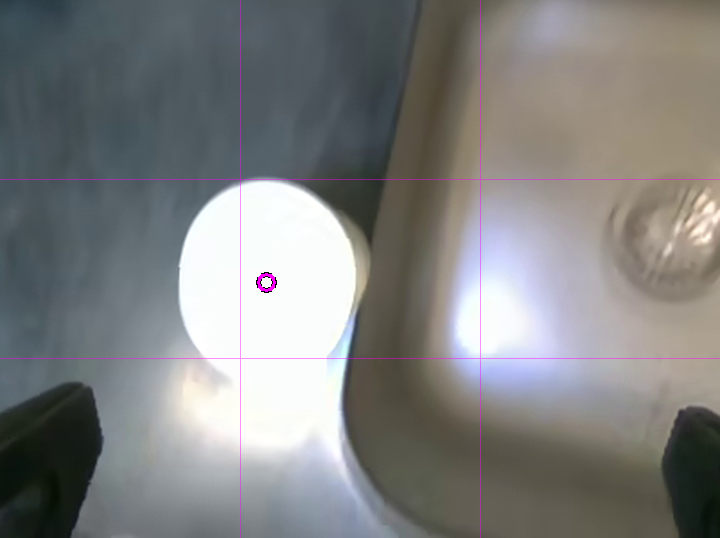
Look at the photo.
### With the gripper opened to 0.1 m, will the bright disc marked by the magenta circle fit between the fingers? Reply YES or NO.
YES

